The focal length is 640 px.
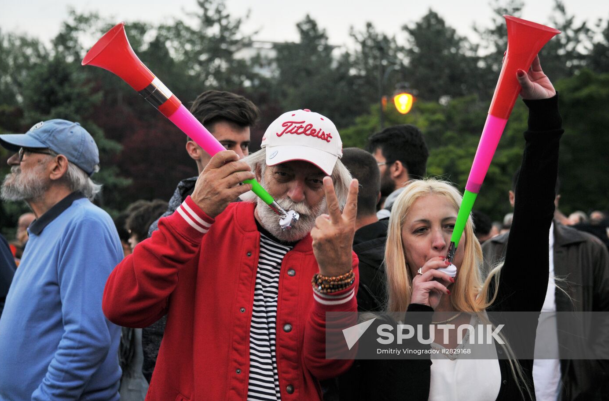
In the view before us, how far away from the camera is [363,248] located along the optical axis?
3.64 m

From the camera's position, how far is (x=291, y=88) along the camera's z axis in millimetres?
49237

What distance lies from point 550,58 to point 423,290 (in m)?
43.1

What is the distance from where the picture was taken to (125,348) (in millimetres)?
4347

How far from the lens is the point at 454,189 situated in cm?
303

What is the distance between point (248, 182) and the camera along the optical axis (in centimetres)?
252

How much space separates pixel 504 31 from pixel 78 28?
30.7 metres

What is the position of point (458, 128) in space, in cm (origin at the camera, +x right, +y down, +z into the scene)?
(865, -407, 3626)

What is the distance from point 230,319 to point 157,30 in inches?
2032

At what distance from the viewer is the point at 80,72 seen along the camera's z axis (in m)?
30.3

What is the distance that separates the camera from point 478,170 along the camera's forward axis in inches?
98.3

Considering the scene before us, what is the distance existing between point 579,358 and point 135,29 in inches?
1984

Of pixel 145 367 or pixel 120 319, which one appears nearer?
pixel 120 319

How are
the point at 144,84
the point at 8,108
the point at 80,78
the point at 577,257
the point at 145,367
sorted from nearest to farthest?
the point at 144,84 → the point at 145,367 → the point at 577,257 → the point at 80,78 → the point at 8,108

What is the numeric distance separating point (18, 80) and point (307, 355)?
48.6 m

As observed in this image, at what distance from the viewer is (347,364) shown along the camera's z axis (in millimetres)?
2536

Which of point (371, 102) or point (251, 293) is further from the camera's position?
point (371, 102)

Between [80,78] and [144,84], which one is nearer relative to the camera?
[144,84]

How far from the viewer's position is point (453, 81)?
148 feet

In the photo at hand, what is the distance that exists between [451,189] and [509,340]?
72cm

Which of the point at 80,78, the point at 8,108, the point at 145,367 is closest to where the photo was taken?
the point at 145,367

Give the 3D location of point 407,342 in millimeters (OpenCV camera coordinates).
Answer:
(426, 586, 2662)

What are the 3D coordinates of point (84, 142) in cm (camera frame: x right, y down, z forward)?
(-131, -34, 385)
